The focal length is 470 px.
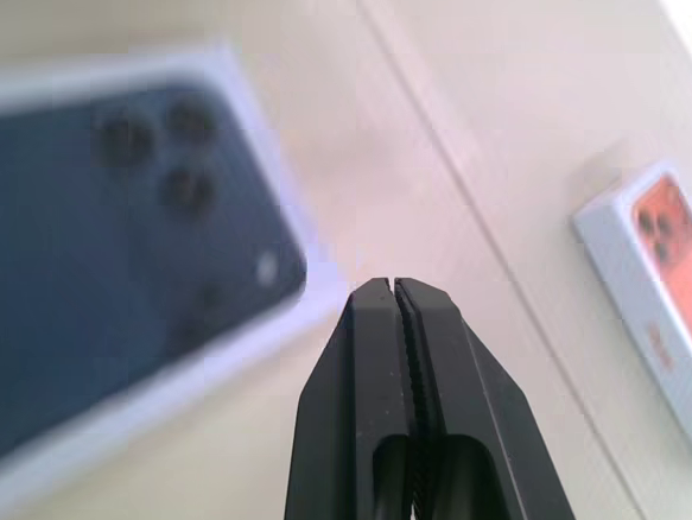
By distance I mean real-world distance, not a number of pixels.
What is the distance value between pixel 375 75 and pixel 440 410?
0.21m

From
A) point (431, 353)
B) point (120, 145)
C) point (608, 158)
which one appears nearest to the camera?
point (431, 353)

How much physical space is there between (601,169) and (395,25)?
0.568 feet

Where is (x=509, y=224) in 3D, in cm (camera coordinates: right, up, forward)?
(9.1, 1.9, 25.8)

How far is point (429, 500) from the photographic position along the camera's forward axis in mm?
63

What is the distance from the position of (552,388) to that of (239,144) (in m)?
0.19

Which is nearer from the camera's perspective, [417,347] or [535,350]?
[417,347]

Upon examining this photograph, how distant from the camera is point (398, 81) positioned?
24.6 centimetres

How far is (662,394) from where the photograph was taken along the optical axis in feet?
0.94

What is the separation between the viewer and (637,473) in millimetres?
255

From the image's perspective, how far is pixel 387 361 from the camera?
67 mm

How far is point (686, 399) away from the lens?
0.28 meters

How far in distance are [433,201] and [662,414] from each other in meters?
0.20

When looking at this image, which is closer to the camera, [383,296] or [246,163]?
[383,296]

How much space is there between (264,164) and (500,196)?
0.14 metres

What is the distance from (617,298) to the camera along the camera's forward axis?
27.7 centimetres

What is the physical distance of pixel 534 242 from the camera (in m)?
0.26

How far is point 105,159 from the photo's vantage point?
0.473 feet

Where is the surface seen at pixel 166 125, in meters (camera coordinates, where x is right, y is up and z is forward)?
(-0.061, 0.046, 0.159)

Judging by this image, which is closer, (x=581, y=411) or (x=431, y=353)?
(x=431, y=353)

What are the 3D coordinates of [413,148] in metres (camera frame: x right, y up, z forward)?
(0.034, 0.056, 0.238)

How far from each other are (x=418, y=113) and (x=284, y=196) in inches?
4.15

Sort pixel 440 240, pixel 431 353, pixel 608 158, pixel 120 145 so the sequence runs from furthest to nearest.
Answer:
pixel 608 158
pixel 440 240
pixel 120 145
pixel 431 353
